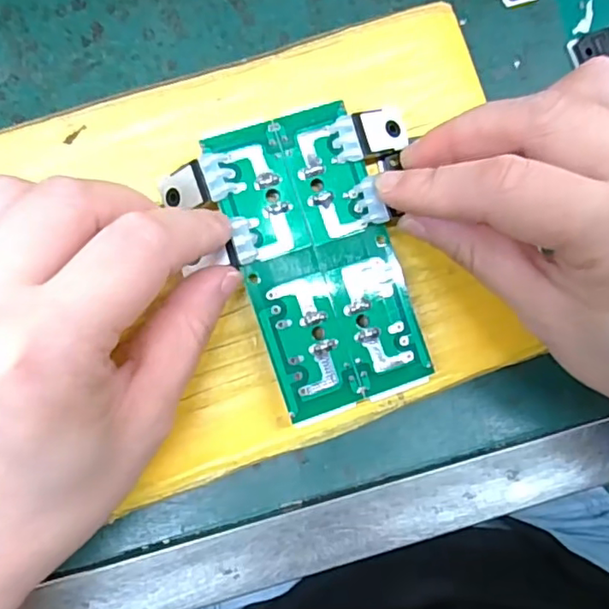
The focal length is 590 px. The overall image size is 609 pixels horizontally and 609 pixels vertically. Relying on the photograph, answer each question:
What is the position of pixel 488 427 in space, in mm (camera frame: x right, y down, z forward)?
(73, 49, 233)

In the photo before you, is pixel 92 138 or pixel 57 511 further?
pixel 92 138

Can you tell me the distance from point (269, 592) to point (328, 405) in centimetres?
21.8

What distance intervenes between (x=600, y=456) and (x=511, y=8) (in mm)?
188

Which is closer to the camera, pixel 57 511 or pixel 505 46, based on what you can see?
pixel 57 511

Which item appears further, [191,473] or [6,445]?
[191,473]

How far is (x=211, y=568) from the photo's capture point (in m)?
0.217

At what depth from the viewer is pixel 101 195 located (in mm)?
166

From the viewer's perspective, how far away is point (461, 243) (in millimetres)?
193

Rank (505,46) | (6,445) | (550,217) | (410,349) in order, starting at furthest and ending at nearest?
(505,46)
(410,349)
(550,217)
(6,445)

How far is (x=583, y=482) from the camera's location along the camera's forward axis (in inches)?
9.30

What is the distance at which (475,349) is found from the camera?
0.221 metres

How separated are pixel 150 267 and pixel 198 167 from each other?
6.3 centimetres

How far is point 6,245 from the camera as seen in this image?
14.8 centimetres

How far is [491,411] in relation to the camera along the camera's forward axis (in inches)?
9.25

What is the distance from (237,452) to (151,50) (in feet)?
0.517

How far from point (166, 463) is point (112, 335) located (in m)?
0.079

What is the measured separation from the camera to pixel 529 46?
0.804 ft

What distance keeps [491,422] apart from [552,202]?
10.8cm

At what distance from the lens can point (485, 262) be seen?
19.1 centimetres

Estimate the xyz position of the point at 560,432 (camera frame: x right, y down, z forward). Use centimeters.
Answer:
(10.3, 5.1, 23.7)

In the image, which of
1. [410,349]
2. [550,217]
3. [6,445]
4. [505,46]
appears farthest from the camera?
[505,46]

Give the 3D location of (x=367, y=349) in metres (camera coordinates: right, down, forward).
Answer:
(0.022, 0.016, 0.206)
